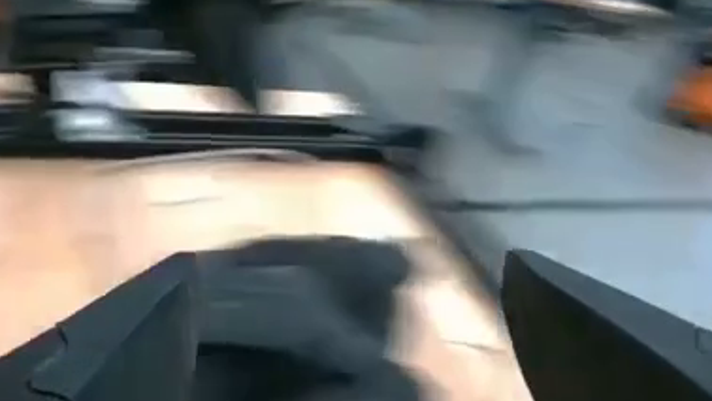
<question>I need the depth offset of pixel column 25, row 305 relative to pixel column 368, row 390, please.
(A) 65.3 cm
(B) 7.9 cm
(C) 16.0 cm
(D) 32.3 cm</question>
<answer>(B) 7.9 cm</answer>
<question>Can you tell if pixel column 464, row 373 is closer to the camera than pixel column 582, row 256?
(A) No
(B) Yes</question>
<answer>(B) Yes</answer>
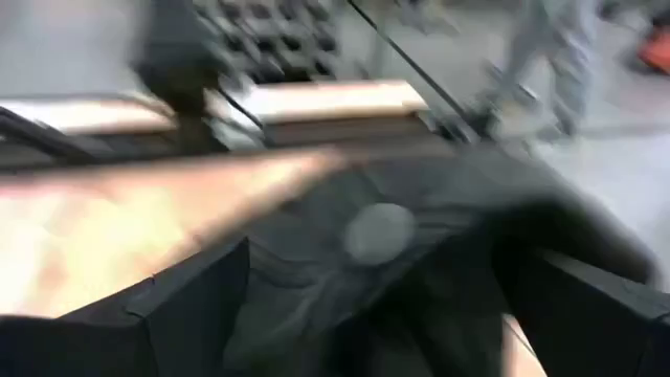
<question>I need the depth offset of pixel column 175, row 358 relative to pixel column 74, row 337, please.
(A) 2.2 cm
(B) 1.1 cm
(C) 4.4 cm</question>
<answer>(A) 2.2 cm</answer>
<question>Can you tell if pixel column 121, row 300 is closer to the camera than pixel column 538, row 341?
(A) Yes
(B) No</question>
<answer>(A) Yes</answer>
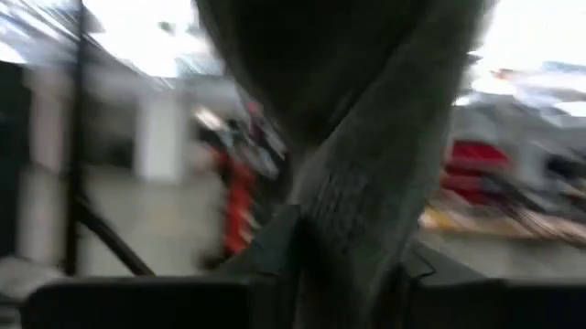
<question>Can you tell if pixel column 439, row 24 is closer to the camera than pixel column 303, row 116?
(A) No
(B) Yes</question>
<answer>(B) Yes</answer>
